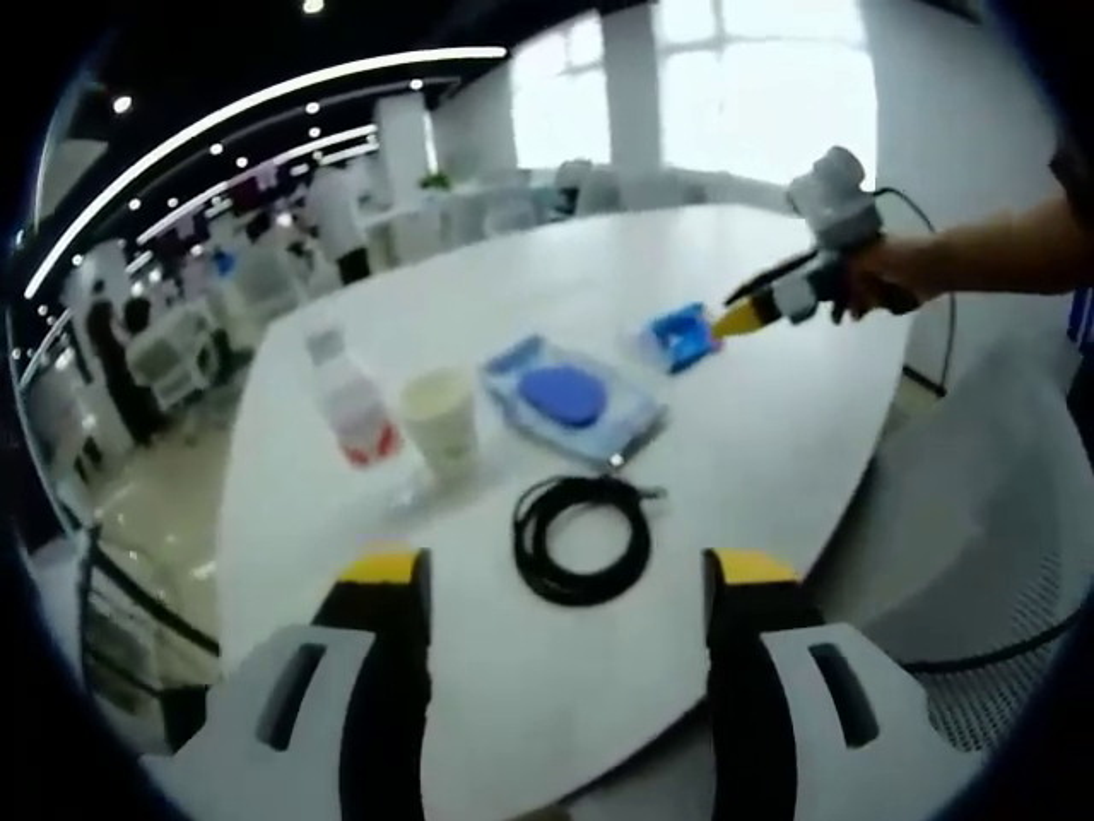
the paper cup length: 0.096 m
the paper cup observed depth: 0.289 m
